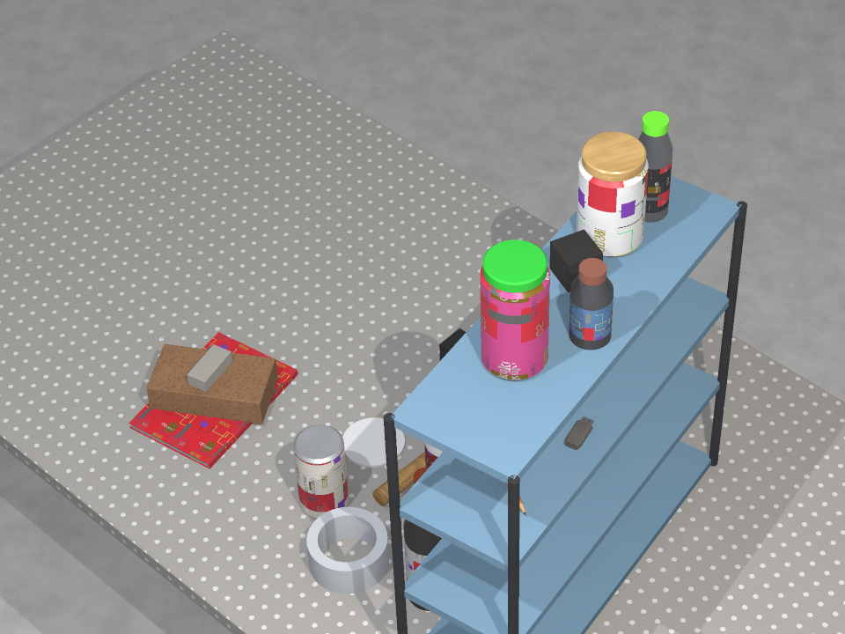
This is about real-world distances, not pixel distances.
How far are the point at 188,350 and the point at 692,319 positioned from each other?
0.749 meters

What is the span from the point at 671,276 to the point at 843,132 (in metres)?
2.164

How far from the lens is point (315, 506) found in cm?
269.2

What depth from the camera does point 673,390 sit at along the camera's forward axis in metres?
2.633

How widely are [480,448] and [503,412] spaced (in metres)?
0.057

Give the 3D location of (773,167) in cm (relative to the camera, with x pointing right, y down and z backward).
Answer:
(74.0, -31.5, -431.5)

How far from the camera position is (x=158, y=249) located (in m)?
3.084

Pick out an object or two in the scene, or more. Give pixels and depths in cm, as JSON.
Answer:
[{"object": "block", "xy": [209, 367], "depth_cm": 280.8}, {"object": "can", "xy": [320, 469], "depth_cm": 263.6}]

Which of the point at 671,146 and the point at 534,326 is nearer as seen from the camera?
the point at 534,326

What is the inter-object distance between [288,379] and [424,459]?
25.4 centimetres

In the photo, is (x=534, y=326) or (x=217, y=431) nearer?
(x=534, y=326)

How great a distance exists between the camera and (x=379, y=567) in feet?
8.603

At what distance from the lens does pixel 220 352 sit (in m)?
2.827

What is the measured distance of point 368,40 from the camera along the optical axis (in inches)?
183.33

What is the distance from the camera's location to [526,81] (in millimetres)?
4537

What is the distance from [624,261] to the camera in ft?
7.751

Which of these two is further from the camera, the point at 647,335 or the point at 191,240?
the point at 191,240

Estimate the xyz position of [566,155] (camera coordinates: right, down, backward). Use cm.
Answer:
(30.7, -34.5, -436.2)
